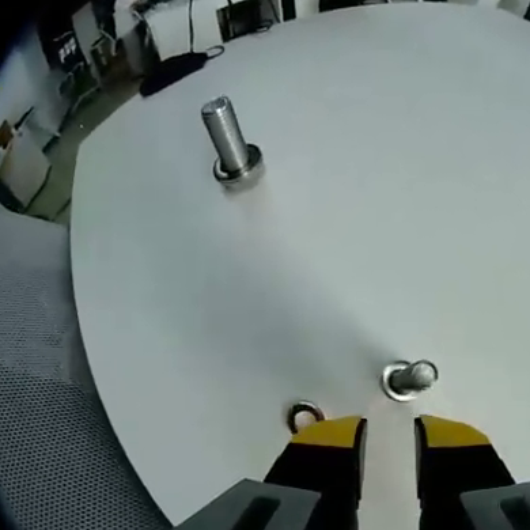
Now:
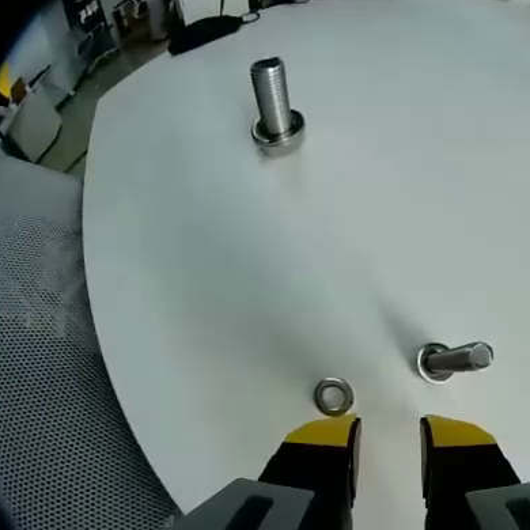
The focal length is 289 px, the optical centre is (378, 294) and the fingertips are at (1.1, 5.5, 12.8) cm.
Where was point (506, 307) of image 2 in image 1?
[477, 314]
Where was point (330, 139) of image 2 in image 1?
[291, 167]
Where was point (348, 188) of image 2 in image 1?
[308, 214]
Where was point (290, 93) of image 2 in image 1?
[241, 130]
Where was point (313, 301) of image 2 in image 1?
[280, 328]
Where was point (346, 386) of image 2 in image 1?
[318, 410]
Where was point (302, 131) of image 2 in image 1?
[260, 163]
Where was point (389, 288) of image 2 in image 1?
[353, 310]
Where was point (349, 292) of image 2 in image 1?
[315, 317]
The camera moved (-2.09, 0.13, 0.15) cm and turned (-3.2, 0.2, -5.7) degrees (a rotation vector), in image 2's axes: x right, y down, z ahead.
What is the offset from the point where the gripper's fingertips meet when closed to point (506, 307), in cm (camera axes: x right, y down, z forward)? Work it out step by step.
In image 1: (477, 314)
Lens distortion: too large to triangulate
Estimated depth ~ 16.0 cm
Right of the camera ~ 7.6 cm
Down from the camera ~ 0.8 cm
From the fingertips = (right, down, depth) - fingertips = (7.6, 0.8, 16.0) - (1.1, 5.5, 12.8) = (6.5, -4.7, 3.2) cm
Would closing now pinch that exact spot? no
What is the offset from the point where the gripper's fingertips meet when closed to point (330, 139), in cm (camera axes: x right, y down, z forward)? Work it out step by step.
In image 1: (291, 167)
Lens distortion: too large to triangulate
Estimated depth ~ 18.1 cm
Right of the camera ~ -3.4 cm
Down from the camera ~ -10.9 cm
From the fingertips = (right, down, depth) - fingertips = (-3.4, -10.9, 18.1) - (1.1, 5.5, 12.8) = (-4.5, -16.4, 5.3) cm
Would closing now pinch that exact spot? no
